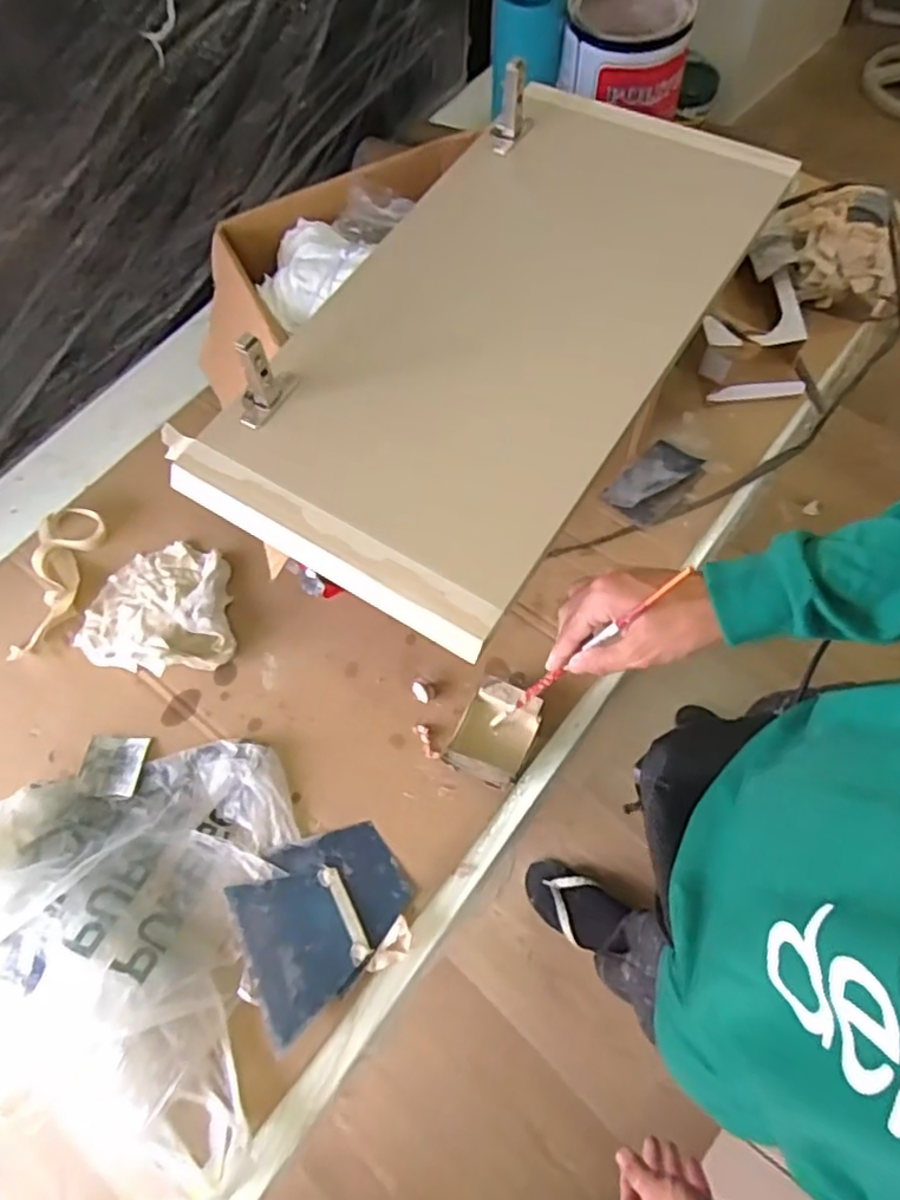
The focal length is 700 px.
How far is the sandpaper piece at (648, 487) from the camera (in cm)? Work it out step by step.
Opposite edges: (621, 514), (685, 451)
True span ≈ 10.2 cm
Span in the image = sqrt((685 - 621)^2 + (514 - 451)^2) = 90 px
Depth = focal length * true span / span in the image = 700 * 10.2 / 90 = 79.3 cm
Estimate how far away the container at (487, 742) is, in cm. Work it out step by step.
Opposite edges: (519, 688), (472, 776)
True span ≈ 9.6 cm
Span in the image = sqrt((519 - 472)^2 + (776 - 688)^2) = 100 px
Depth = focal length * true span / span in the image = 700 * 9.6 / 100 = 67.2 cm
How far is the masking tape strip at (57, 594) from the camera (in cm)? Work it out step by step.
Opposite edges: (82, 507), (12, 661)
True span ≈ 18.7 cm
Span in the image = sqrt((82 - 12)^2 + (661 - 507)^2) = 169 px
Depth = focal length * true span / span in the image = 700 * 18.7 / 169 = 77.5 cm
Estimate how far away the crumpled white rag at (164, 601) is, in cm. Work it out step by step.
Opposite edges: (72, 639), (235, 639)
True span ≈ 17.5 cm
Span in the image = 235 - 72 = 163 px
Depth = focal length * true span / span in the image = 700 * 17.5 / 163 = 75.2 cm
